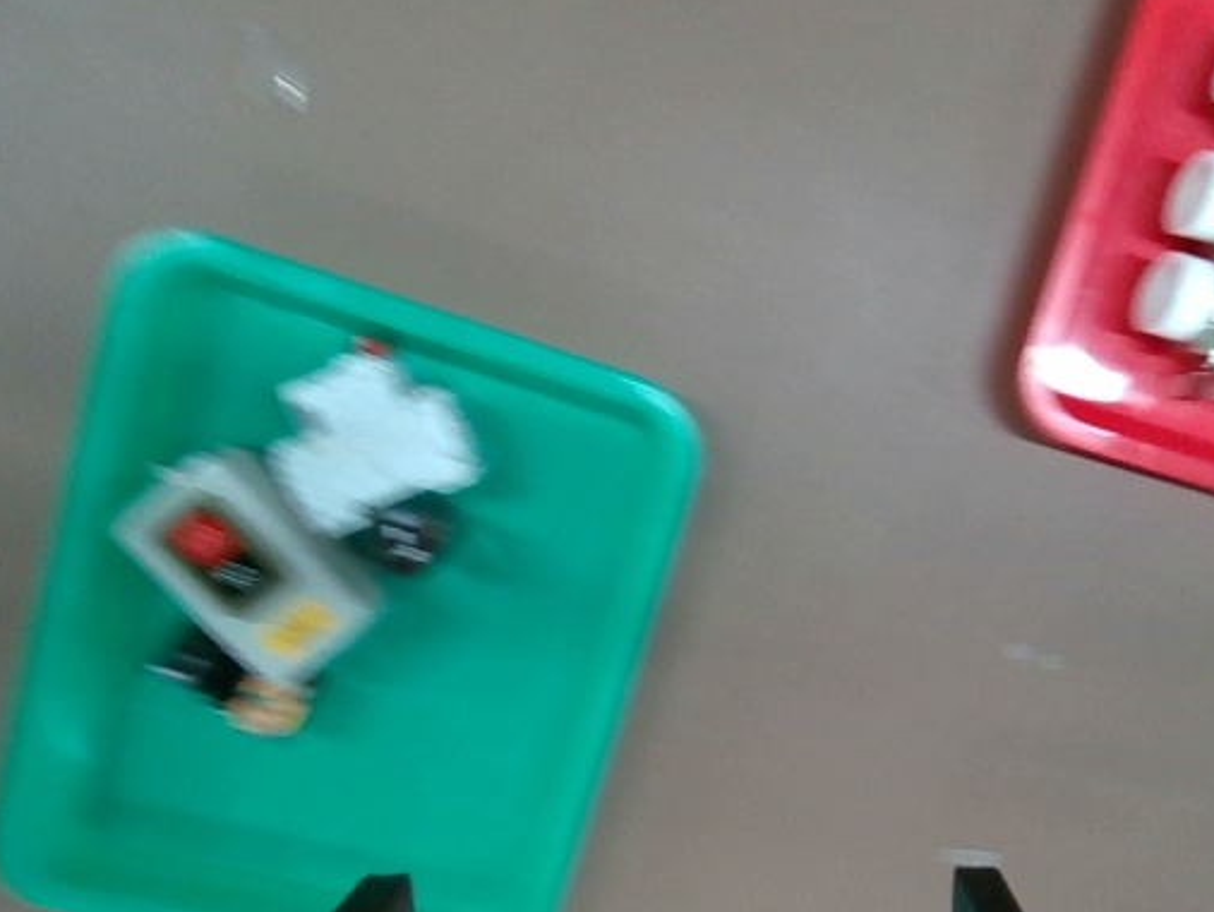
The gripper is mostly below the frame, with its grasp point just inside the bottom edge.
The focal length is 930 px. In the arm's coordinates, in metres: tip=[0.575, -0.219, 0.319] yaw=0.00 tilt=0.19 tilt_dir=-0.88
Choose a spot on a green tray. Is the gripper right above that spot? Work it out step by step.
Green tray: at (447, 762)
Where the gripper would land: (652, 529)
Error right in the picture ≈ -0.111 m
Error up in the picture ≈ -0.124 m
Picture right, in the arm's axes = (cos(yaw), sin(yaw)) = (cos(0.00), sin(0.00)) = (1.000, 0.000)
Picture up, in the arm's axes = (-sin(yaw), cos(yaw)) = (0.000, 1.000)
Move = error right * picture right + error up * picture up = -0.111 * (1.000, 0.000) + (-0.124) * (0.000, 1.000) = (-0.111, -0.124) m
Goal = tip + move = (0.575, -0.219) + (-0.111, -0.124) = (0.464, -0.343) m
Distance to move = sqrt((-0.111)^2 + (-0.124)^2) = 0.166 m
Lined up (within 0.02 m)? 0.166 >= 0.02, so no
